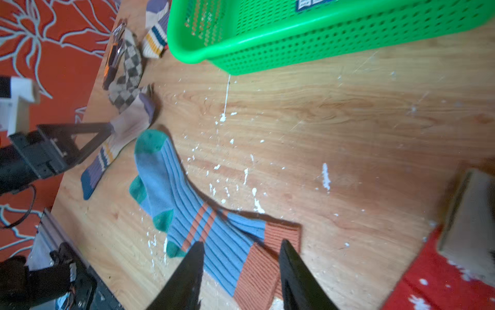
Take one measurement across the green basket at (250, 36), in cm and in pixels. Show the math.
Real size ≈ 29.8 cm
Opposite edges: (167, 37), (431, 37)
Size in pixels = 431 − 167 = 264 px
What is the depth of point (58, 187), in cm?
57.1
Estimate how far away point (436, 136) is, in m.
0.164
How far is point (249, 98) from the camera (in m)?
0.272
